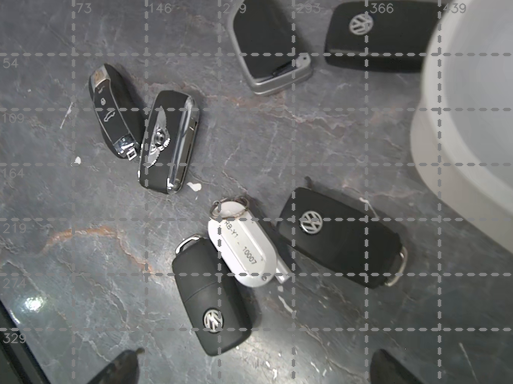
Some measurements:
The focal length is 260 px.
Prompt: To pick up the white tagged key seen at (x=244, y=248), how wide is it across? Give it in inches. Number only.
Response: 1.2

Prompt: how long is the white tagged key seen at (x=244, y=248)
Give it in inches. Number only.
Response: 2.2

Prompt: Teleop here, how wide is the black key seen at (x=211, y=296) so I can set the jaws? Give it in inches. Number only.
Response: 1.4

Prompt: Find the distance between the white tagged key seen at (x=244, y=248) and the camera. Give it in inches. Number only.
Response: 6.1

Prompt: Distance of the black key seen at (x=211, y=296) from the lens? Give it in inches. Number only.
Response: 6.0

